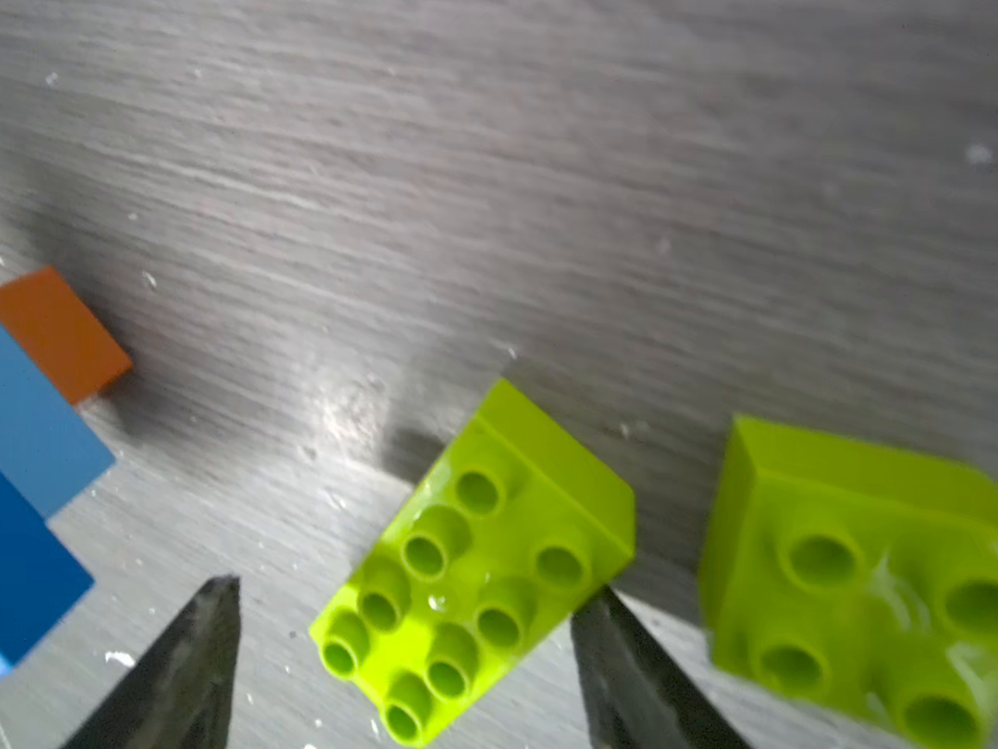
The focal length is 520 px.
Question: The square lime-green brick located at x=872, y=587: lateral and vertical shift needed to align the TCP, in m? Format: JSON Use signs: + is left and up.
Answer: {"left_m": -0.054, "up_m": 0.026}

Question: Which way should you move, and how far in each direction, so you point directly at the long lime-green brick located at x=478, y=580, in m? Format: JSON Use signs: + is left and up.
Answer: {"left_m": -0.004, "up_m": 0.007}

